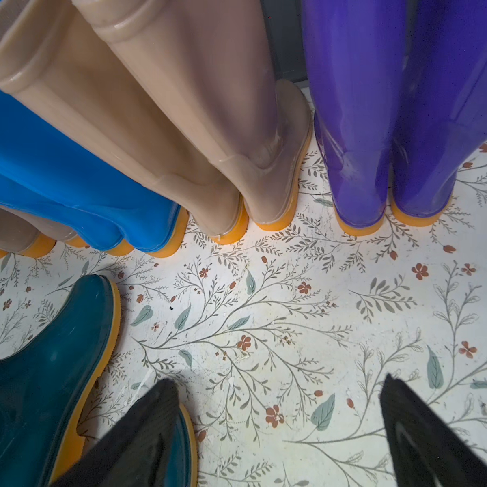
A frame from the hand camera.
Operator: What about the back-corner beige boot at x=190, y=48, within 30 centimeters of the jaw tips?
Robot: Yes
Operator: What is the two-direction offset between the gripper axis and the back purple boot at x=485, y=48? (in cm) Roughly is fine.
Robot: 10 centimeters right and 11 centimeters up
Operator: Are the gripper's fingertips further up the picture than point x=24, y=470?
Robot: Yes
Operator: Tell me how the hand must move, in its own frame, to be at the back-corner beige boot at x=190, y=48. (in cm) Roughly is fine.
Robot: 6 centimeters left, 11 centimeters up and 13 centimeters forward
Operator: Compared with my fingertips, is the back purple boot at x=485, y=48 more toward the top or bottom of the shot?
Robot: Top
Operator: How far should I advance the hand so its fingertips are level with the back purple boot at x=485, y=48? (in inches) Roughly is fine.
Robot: 4 inches
